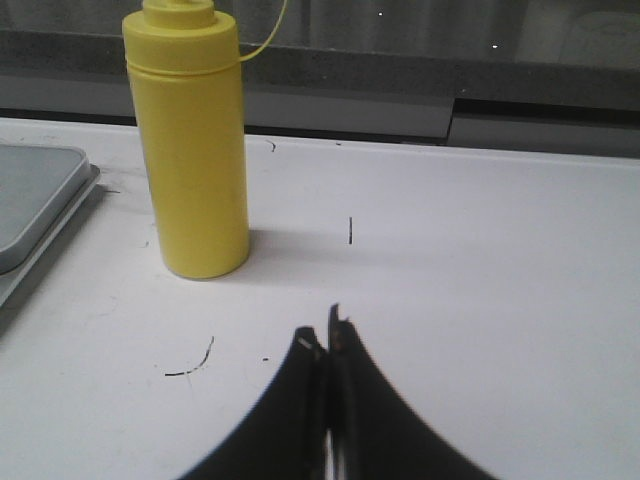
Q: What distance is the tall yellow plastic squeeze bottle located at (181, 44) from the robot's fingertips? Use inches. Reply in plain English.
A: The tall yellow plastic squeeze bottle located at (181, 44) is located 7.7 in from the end effector's fingertips.
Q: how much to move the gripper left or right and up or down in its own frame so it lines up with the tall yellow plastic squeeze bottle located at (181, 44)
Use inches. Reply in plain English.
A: To line the gripper up with the tall yellow plastic squeeze bottle located at (181, 44) in its own frame, it should move 2.8 in left and 2.8 in up.
